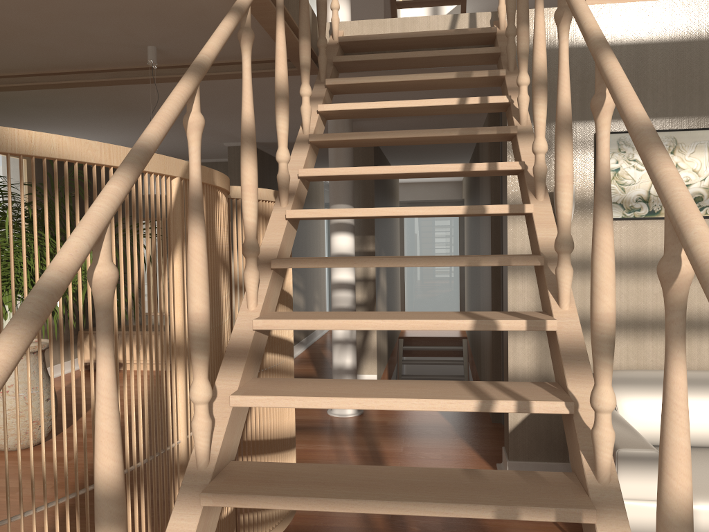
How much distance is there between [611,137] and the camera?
11.2 feet

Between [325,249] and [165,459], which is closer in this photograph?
[165,459]

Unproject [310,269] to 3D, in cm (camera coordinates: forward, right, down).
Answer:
(870, -62, 4)

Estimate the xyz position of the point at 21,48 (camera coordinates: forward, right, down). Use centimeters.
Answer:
(330, -179, -117)

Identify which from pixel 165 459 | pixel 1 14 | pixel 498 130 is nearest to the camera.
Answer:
pixel 165 459

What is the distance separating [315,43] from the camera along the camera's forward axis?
137 inches

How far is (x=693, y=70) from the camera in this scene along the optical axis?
335 centimetres

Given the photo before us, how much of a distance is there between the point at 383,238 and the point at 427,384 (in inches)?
205

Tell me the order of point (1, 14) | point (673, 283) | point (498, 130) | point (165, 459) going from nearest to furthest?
point (673, 283)
point (165, 459)
point (498, 130)
point (1, 14)

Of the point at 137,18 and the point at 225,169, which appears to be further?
the point at 225,169

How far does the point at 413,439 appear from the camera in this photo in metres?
4.36

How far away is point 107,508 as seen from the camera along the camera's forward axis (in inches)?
41.3

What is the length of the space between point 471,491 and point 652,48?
2968 millimetres

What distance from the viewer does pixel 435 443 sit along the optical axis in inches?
168

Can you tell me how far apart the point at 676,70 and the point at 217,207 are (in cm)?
274

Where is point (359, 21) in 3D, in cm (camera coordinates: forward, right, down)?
(359, 3, -143)

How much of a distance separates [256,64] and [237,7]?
193 cm

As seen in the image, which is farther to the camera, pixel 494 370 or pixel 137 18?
pixel 494 370

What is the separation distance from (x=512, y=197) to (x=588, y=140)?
0.52 metres

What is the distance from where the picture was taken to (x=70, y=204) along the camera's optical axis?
423 centimetres

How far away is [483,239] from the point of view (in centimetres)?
543

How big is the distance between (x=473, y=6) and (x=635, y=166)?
7253 mm

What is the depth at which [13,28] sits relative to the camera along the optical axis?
3000mm
